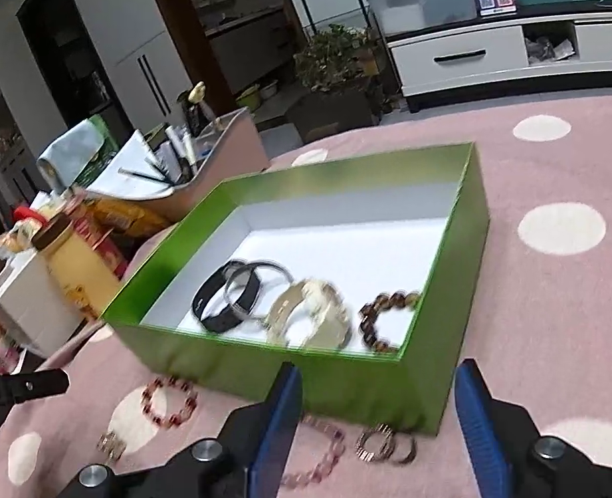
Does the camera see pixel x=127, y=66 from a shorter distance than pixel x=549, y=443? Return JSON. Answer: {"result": false}
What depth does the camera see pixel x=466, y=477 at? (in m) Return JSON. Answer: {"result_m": 0.172}
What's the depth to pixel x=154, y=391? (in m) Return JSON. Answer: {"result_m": 0.334}
